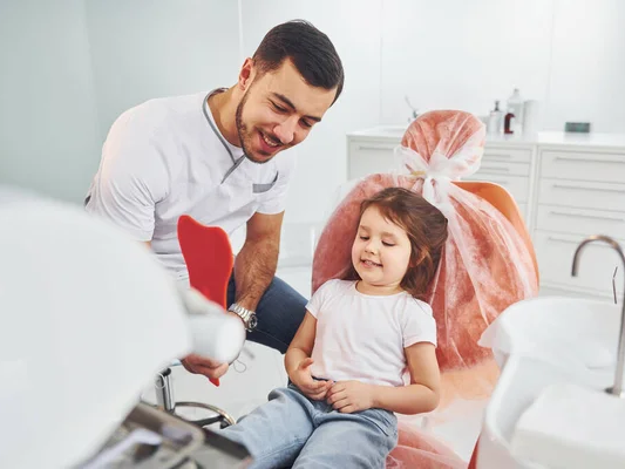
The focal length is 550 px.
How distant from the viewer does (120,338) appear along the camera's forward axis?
227mm

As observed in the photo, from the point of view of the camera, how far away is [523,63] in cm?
285

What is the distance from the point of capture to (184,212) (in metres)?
1.02

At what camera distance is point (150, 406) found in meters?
0.30

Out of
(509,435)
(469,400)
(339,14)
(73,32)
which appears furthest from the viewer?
(339,14)

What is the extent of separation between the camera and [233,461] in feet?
0.91

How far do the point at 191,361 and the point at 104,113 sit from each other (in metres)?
0.45

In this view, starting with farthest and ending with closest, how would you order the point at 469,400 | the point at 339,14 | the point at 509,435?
the point at 339,14 → the point at 469,400 → the point at 509,435

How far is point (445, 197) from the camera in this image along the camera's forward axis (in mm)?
1172

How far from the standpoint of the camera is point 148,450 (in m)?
0.27

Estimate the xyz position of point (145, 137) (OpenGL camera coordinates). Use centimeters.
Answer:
(-29, 17, -96)

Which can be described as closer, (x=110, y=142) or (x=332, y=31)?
(x=110, y=142)

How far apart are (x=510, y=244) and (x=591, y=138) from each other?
180cm

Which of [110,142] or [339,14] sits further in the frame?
[339,14]

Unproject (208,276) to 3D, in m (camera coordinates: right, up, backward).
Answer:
(-0.15, -0.06, -0.80)

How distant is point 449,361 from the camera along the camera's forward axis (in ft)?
3.86

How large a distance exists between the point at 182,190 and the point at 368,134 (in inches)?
76.7

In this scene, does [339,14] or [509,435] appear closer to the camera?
[509,435]

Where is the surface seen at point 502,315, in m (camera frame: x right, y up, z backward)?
(0.20, -0.09, -0.59)

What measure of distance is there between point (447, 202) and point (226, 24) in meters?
0.64

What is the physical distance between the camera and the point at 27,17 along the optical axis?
2.01 feet

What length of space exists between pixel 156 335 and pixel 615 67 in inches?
119

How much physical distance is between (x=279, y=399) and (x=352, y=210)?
45 cm
